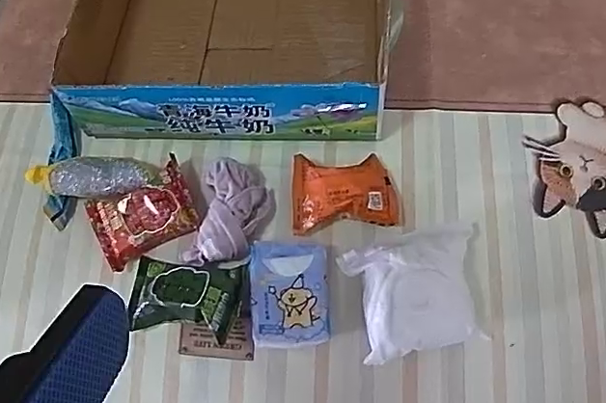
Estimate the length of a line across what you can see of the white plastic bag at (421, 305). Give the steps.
Physical size ≈ 11.0 cm
Edge pixels: (403, 235), (433, 348)
Size in the image = sqrt((433 - 403)^2 + (348 - 235)^2) = 117 px
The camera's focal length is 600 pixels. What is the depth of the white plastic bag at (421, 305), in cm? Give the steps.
Depth = focal length * physical size / size in the image = 600 * 11.0 / 117 = 56.4 cm
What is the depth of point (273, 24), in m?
0.726
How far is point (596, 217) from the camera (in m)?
0.621
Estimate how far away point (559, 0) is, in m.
0.771
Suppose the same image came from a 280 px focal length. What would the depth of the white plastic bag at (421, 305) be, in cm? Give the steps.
Depth = focal length * physical size / size in the image = 280 * 11.0 / 117 = 26.3 cm
